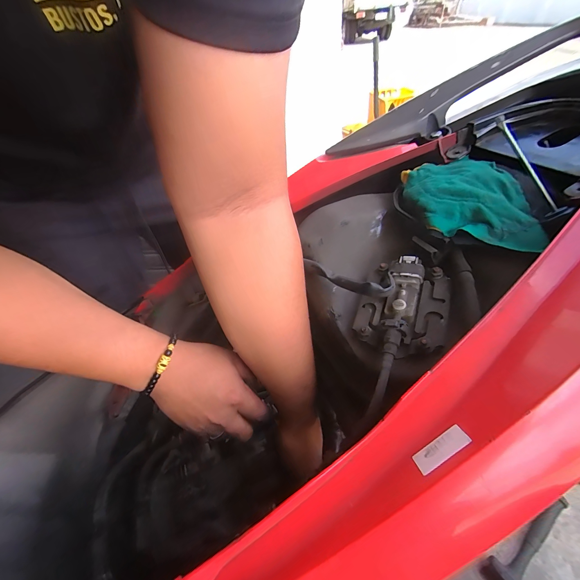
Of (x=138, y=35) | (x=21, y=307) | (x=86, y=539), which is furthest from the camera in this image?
(x=86, y=539)

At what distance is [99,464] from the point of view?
17.26 inches

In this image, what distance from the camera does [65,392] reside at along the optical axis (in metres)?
0.374

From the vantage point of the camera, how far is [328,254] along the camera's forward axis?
311 mm

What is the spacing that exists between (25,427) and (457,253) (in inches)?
21.21

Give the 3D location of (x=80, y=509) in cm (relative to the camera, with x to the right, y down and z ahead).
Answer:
(-30.2, 31.7, 40.2)

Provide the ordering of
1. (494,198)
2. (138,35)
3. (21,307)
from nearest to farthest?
(138,35)
(21,307)
(494,198)

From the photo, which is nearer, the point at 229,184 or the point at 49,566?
the point at 229,184

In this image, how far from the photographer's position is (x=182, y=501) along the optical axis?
386 millimetres

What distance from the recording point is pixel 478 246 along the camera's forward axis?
0.827 feet

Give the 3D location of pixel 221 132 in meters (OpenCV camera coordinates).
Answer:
(-0.043, -0.099, 0.175)

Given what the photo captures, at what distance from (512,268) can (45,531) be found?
606 mm

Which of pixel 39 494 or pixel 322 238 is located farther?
pixel 39 494

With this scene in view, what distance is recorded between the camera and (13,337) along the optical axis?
0.729ft

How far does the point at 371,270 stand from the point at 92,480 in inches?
20.55

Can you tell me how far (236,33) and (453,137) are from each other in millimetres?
313

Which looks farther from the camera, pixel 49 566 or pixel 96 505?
pixel 96 505

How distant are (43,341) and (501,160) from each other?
48.4 centimetres

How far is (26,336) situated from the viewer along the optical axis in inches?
8.93

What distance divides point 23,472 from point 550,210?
64.3 centimetres

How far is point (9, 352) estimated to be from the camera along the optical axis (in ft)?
0.734

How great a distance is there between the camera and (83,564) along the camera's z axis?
361 millimetres

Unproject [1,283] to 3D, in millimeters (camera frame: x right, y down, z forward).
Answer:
(-241, -5, 232)
